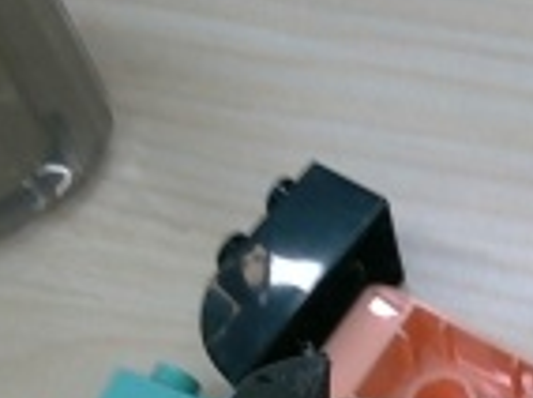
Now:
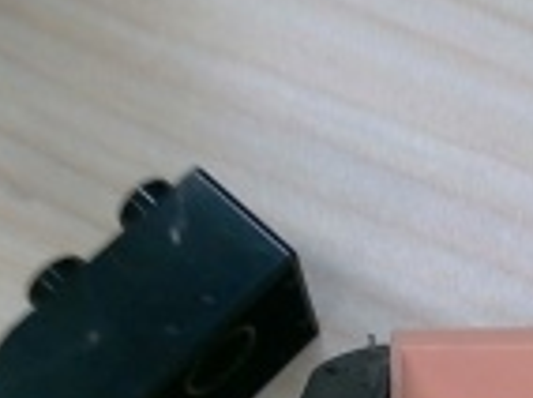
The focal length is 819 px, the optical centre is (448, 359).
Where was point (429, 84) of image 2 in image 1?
[450, 107]
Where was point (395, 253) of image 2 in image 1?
[447, 220]
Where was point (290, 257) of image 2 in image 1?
[385, 205]
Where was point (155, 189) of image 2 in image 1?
[286, 185]
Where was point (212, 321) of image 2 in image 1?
[340, 249]
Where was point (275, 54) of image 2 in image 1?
[338, 108]
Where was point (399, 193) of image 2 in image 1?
[442, 181]
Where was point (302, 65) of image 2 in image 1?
[358, 112]
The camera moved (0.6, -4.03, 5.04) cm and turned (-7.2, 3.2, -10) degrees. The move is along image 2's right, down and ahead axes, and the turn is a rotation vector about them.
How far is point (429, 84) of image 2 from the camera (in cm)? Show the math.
In image 1: (450, 107)
Lens distortion: small
With the camera's turn undone = (450, 107) rotated by (7.2, -3.2, 10) degrees = (459, -10)
Shift in y = -10 - 84 = -94 px
Pixels from centre = -10 - 359 = -369 px
Depth = (focal length * move down - pixels from centre * move ahead) / shift = (819 * (-4.03) - (-369) * 5.04) / (-94) = (-3300.57 - (-1859.76)) / (-94) = -1440.81 / (-94) = 15.3 cm
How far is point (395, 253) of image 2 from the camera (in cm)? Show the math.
In image 1: (447, 220)
Lens distortion: small
With the camera's turn undone = (447, 220) rotated by (7.2, -3.2, 10) degrees = (435, 110)
Shift in y = 110 - 253 = -143 px
Pixels from centre = 110 - 359 = -249 px
Depth = (focal length * move down - pixels from centre * move ahead) / shift = (819 * (-4.03) - (-249) * 5.04) / (-143) = (-3300.57 - (-1254.96)) / (-143) = -2045.61 / (-143) = 14.3 cm
